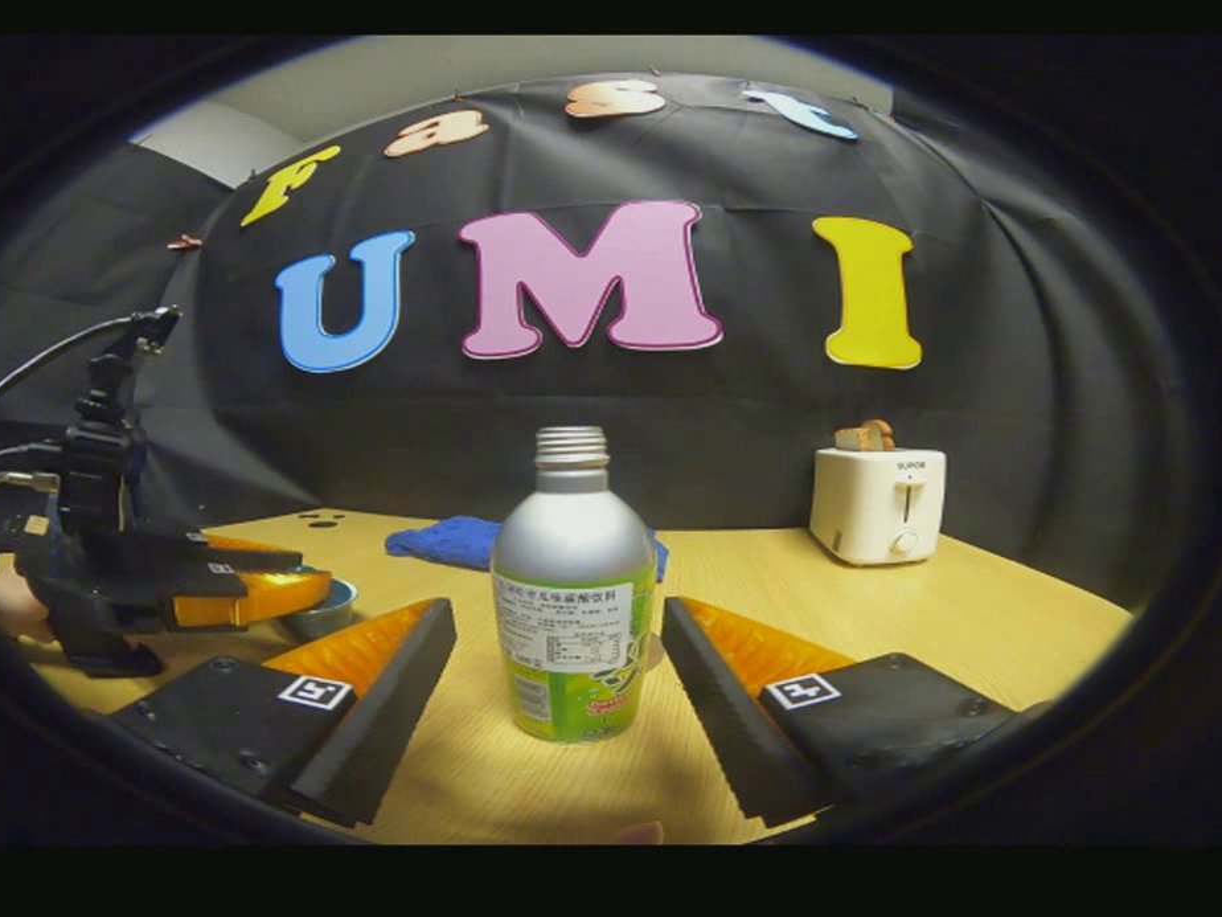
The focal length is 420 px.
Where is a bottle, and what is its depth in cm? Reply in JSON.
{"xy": [571, 548], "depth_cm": 14.2}
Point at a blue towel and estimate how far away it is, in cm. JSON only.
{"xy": [454, 541], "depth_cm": 48.3}
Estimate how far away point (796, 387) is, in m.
0.50
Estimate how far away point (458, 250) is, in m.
0.57
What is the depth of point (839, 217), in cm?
43.4
